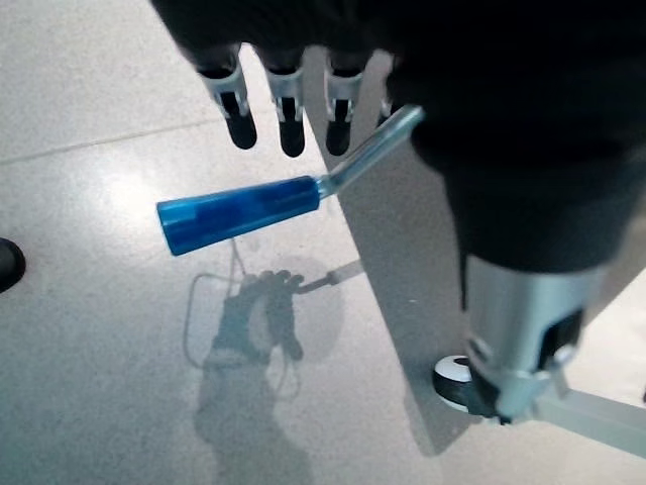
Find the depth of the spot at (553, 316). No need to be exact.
12 centimeters

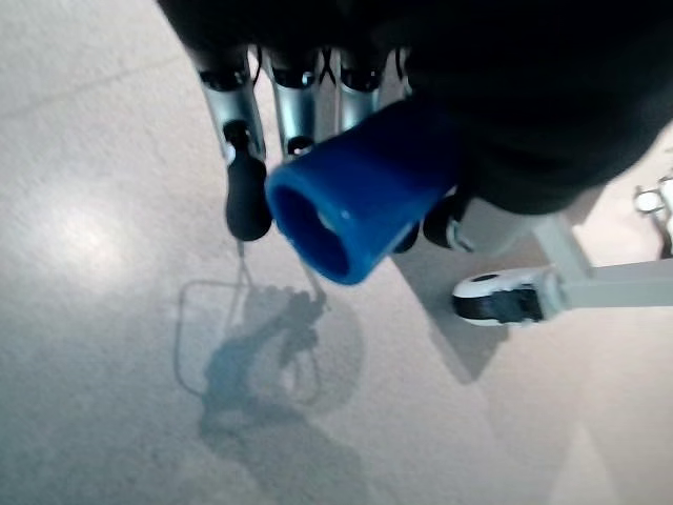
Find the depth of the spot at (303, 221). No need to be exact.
11 centimeters

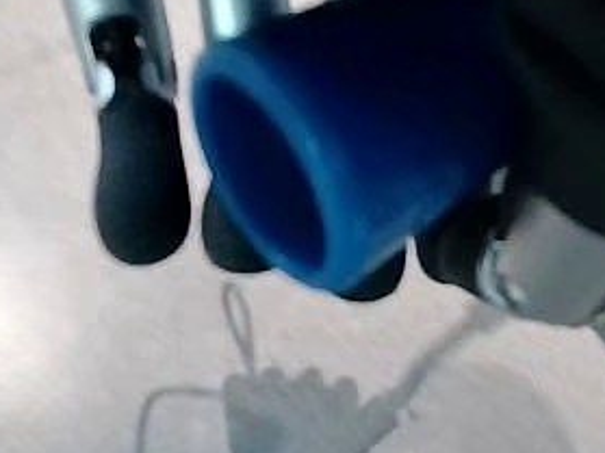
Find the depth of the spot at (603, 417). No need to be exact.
41 centimeters

